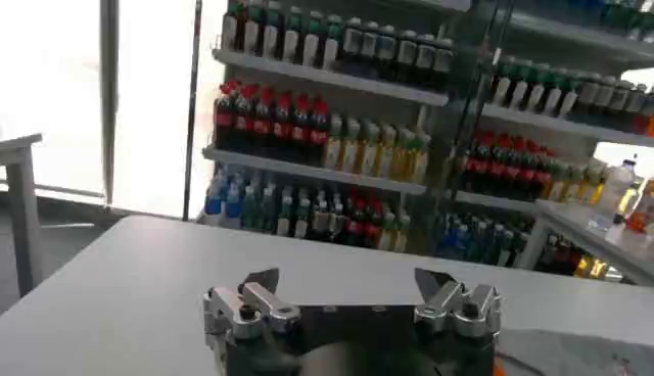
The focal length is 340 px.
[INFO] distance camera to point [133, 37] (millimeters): 1717
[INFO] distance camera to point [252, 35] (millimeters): 1186
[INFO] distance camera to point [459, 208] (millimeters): 1605
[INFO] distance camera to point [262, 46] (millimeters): 1219
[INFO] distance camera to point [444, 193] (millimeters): 1276
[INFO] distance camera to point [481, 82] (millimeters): 1174
